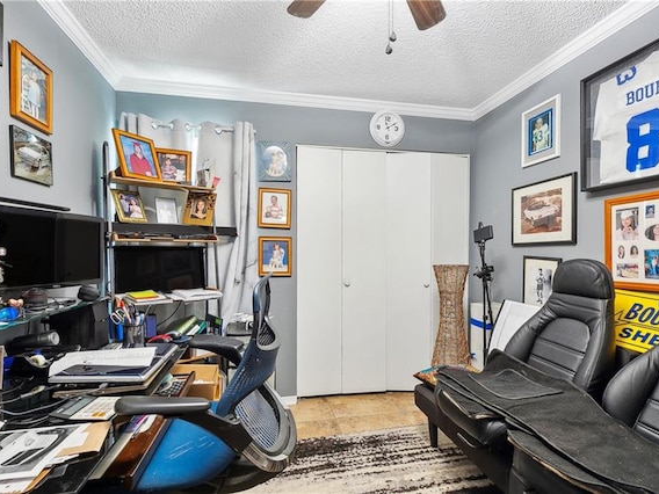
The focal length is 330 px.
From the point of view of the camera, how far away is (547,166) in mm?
2416

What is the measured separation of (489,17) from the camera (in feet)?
6.29

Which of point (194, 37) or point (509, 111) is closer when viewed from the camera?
point (194, 37)

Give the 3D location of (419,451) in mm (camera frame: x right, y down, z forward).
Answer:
(577, 1315, 2124)

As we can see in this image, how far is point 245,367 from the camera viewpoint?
39.5 inches

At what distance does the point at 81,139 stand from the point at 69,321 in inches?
47.5

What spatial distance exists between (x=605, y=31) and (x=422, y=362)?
8.90 ft

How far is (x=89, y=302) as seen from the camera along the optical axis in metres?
1.68

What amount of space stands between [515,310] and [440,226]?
3.22 feet

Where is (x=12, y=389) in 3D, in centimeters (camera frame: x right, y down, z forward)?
(-109, 49, 113)

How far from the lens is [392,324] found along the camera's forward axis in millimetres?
3063

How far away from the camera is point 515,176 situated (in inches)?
107

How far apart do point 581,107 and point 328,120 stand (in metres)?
1.88

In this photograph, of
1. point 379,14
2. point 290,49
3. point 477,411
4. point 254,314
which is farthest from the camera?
point 290,49

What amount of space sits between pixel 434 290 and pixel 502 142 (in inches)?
56.5

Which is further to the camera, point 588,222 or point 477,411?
point 588,222

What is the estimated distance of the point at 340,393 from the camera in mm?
2993

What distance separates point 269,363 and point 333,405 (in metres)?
2.03

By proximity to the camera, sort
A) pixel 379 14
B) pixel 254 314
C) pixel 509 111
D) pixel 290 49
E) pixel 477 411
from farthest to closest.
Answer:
pixel 509 111 > pixel 290 49 > pixel 379 14 > pixel 477 411 > pixel 254 314

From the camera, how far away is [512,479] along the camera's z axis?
1332mm

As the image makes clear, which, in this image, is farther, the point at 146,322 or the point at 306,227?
the point at 306,227

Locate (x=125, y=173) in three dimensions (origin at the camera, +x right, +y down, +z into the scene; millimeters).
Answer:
(-1344, -486, 2172)

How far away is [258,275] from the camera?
2859 millimetres
